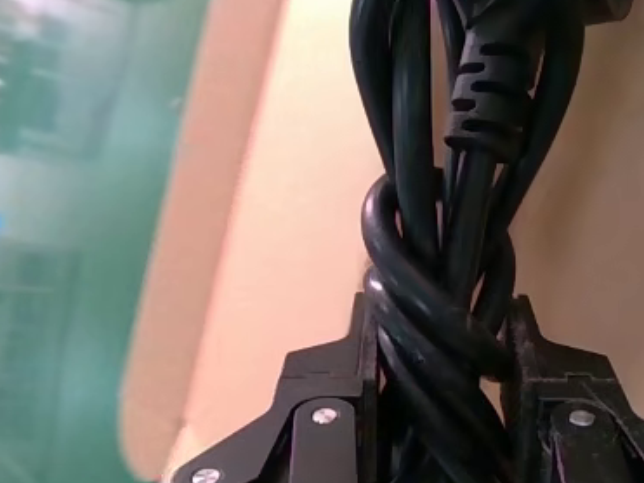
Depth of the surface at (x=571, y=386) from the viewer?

It's roughly 12.7 centimetres from the lens.

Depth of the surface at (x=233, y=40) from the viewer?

It's roughly 41.0 centimetres from the lens.

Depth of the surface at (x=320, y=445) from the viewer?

It's roughly 11.1 centimetres from the lens.

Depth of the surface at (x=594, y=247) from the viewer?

It's roughly 22.8 centimetres from the lens.

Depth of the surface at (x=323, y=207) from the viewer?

It's roughly 32.2 centimetres from the lens.

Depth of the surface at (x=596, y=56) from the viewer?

It's roughly 24.0 centimetres from the lens.

